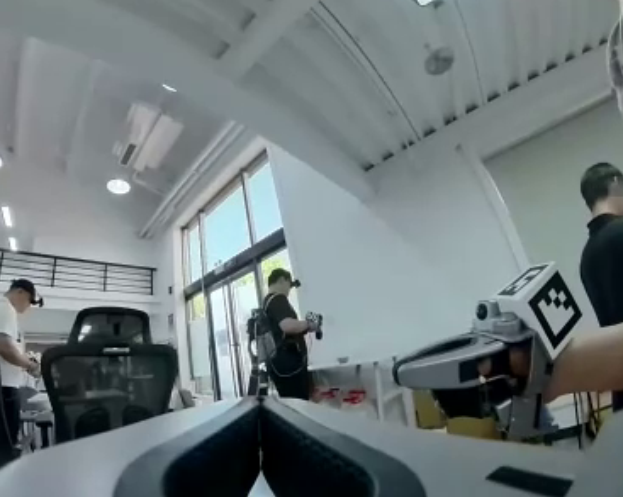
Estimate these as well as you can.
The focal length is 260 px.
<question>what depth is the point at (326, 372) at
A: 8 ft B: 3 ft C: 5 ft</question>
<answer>A</answer>
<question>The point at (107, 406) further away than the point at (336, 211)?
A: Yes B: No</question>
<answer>B</answer>
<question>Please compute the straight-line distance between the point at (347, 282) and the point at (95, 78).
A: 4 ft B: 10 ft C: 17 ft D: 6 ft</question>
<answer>C</answer>
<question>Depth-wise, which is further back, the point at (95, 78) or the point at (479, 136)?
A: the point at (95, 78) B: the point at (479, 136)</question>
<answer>A</answer>
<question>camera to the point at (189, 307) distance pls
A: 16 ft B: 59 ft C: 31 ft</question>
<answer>A</answer>
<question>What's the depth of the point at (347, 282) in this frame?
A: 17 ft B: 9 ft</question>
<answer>B</answer>
